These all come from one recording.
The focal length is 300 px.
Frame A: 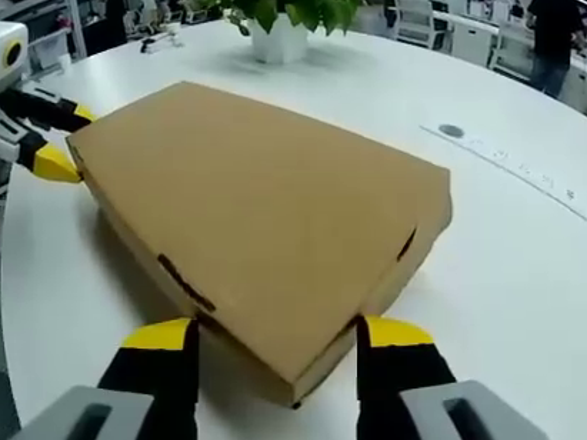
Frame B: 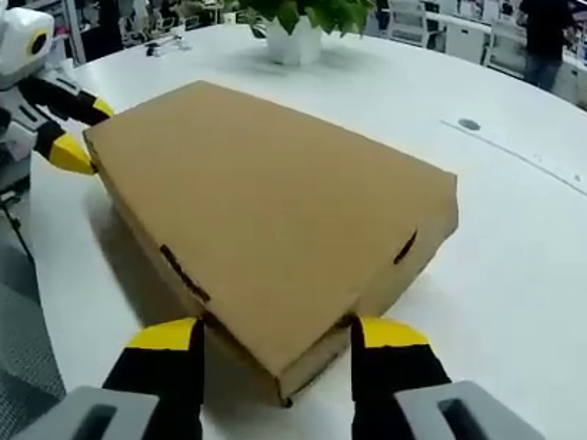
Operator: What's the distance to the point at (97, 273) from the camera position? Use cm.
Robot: In camera coordinates, the point at (97, 273) has a depth of 23.0 cm.
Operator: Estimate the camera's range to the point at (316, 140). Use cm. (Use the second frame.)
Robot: The camera depth at the point at (316, 140) is 19.1 cm.
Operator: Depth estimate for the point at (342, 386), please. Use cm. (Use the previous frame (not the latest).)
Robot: Seen from the camera, the point at (342, 386) lies at a depth of 16.7 cm.
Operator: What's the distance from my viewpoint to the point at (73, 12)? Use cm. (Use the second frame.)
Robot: From where the picture was taken, the point at (73, 12) is about 121.4 cm away.
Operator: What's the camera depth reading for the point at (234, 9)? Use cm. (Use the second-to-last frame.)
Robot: The point at (234, 9) is at a depth of 55.9 cm.
